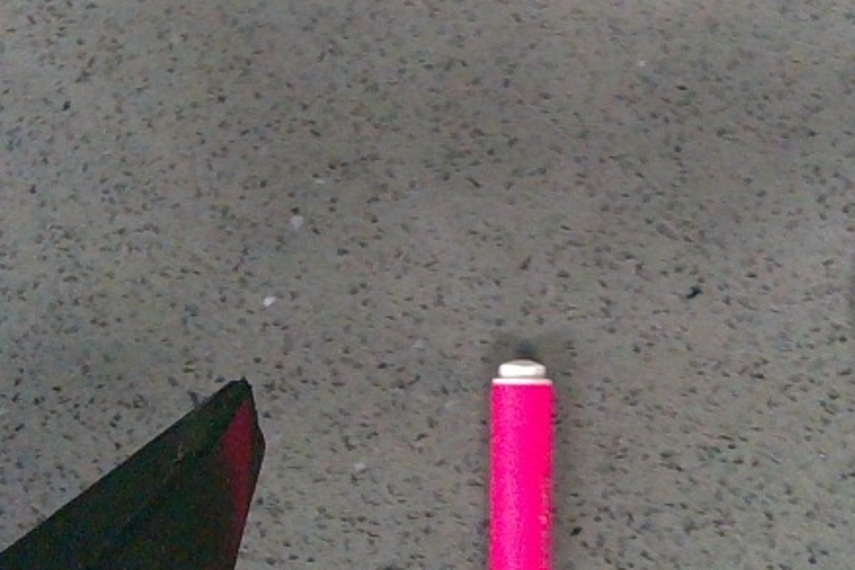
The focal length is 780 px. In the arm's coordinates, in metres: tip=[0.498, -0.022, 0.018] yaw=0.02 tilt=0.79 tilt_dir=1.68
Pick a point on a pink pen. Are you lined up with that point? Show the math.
Pink pen: pixel (520, 526)
Going straight down, the gripper lands at: (564, 424)
Gap right in the image: about -0.010 m
Gap up in the image: about -0.025 m
Image right, in the arm's axes = (cos(yaw), sin(yaw)) = (cos(0.02), sin(0.02)) = (1.000, 0.020)
Image up, in the arm's axes = (-sin(yaw), cos(yaw)) = (-0.020, 1.000)
Move = gap right * image right + gap up * image up = -0.010 * (1.000, 0.020) + (-0.025) * (-0.020, 1.000) = (-0.009, -0.025) m
Goal = tip + move = (0.498, -0.022) + (-0.009, -0.025) = (0.489, -0.047) m
Length of the move = sqrt((-0.009)^2 + (-0.025)^2) = 0.027 m
Lined up (within 0.02 m)? 0.027 >= 0.02, so no
